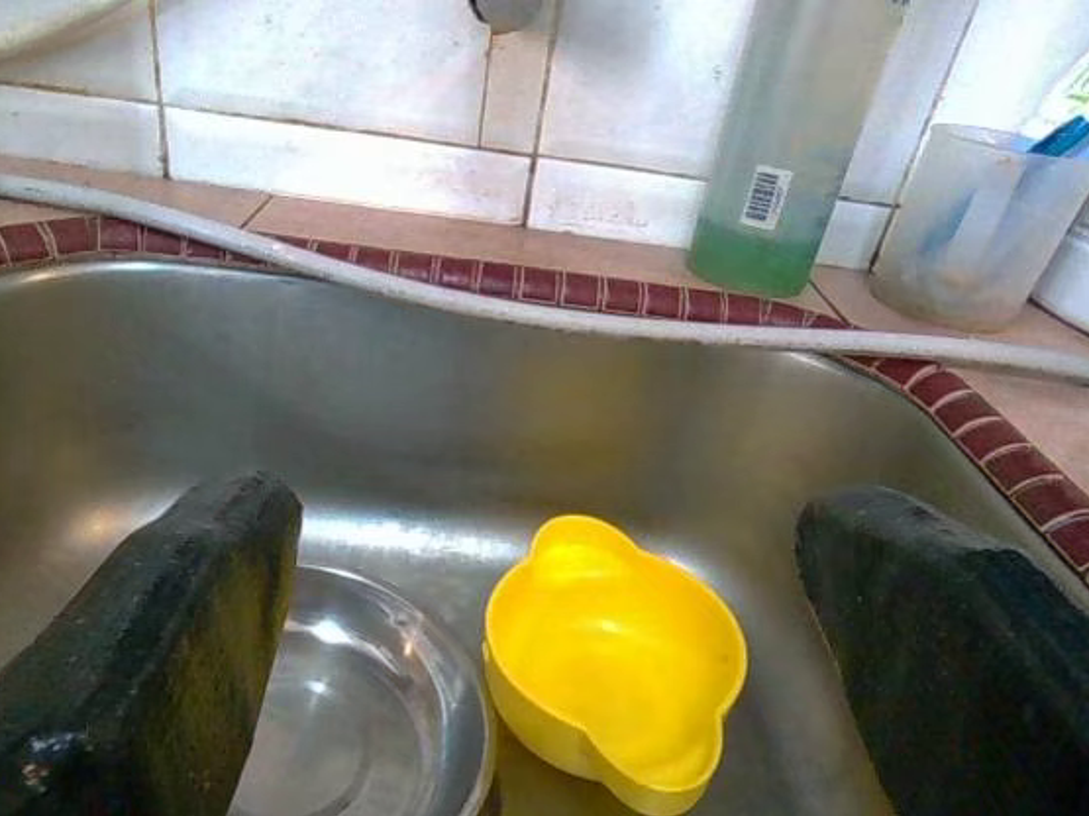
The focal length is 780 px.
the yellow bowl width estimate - 103 millimeters
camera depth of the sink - 344 millimeters
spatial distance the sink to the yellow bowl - 261 millimeters
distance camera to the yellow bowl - 344 millimeters
